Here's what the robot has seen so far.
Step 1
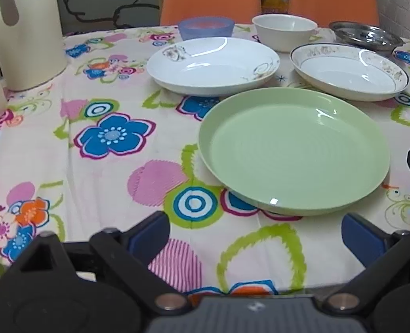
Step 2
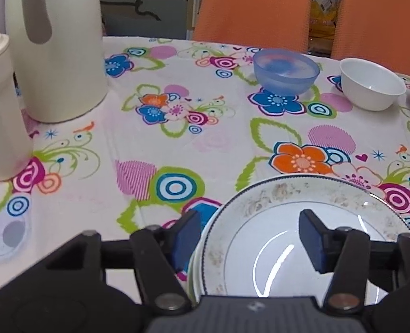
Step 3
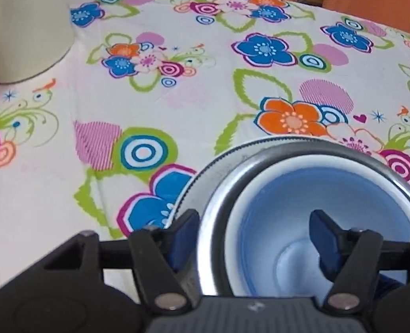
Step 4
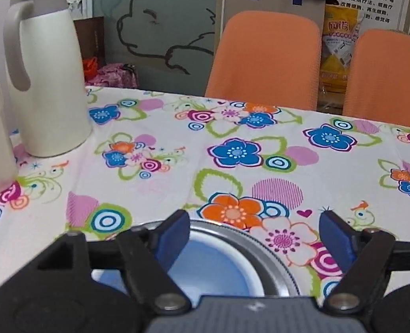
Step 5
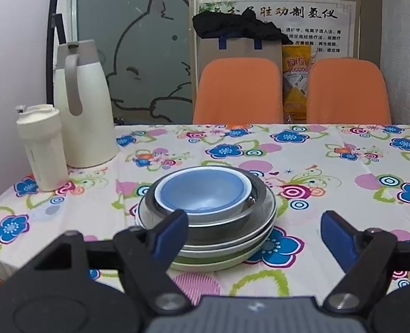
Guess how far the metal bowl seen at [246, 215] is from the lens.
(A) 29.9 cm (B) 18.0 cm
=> A
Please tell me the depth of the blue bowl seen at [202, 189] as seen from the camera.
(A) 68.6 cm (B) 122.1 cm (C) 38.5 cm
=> C
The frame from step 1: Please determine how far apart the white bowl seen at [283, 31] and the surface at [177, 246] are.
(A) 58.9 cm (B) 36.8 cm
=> B
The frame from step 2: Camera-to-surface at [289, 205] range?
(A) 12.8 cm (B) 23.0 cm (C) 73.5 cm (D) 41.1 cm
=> B
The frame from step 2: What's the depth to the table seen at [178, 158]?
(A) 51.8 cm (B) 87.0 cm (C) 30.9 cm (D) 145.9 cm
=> C
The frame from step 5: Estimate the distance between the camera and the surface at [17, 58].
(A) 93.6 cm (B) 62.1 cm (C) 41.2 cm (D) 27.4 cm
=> B
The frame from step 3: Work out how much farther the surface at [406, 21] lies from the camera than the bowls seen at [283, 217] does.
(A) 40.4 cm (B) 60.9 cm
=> B
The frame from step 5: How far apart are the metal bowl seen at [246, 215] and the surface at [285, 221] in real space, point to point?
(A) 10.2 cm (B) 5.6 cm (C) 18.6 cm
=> A
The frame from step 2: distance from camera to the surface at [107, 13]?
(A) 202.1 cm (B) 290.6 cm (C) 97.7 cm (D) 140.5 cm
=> D
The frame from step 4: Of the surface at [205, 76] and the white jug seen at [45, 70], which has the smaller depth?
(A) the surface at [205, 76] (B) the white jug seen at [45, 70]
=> B
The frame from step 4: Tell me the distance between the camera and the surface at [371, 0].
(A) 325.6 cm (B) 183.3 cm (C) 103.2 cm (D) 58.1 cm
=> C
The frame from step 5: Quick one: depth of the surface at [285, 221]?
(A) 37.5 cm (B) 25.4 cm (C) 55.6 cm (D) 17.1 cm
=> A
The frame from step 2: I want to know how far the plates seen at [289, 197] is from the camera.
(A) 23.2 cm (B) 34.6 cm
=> A
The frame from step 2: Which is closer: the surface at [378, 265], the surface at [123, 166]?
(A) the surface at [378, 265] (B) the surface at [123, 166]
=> A
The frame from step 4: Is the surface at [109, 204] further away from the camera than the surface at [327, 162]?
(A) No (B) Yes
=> A
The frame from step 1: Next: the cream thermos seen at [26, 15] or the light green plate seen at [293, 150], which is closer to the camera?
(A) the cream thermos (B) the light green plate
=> B
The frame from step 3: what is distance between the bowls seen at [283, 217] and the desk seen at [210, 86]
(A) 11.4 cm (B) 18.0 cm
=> B
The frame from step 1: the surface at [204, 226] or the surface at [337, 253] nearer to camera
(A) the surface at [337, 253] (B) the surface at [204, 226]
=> A
